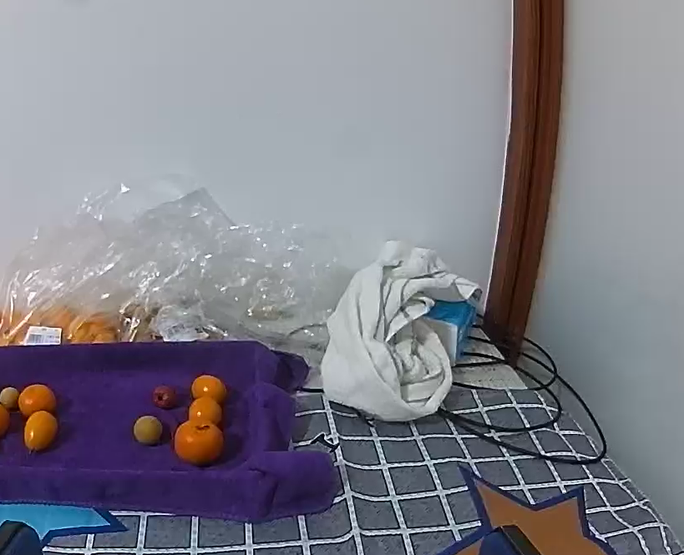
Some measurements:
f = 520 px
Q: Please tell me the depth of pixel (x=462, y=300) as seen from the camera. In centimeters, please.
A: 59.6 centimeters
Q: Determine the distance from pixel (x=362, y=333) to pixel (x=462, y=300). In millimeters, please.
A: 148 millimeters
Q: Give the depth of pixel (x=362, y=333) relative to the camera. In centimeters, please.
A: 51.7 centimeters
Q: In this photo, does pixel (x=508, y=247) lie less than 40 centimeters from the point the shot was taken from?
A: no
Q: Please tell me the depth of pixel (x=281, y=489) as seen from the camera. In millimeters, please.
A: 374 millimeters
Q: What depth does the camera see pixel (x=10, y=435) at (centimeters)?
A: 41.6 centimeters
